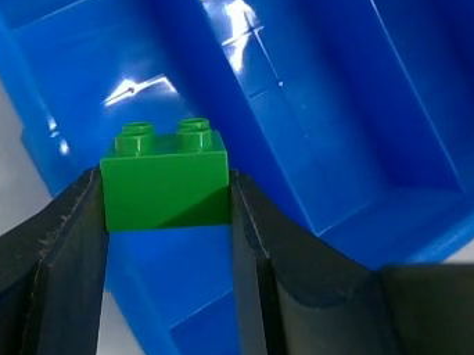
Q1. Is the width of the green lego brick at (165, 180) larger than 5 centimeters? Return JSON.
A1. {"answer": false}

Q2. Move the green lego brick at (165, 180), not the camera: which way, horizontally, gets it centred in the image? Return JSON.
A2. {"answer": "right"}

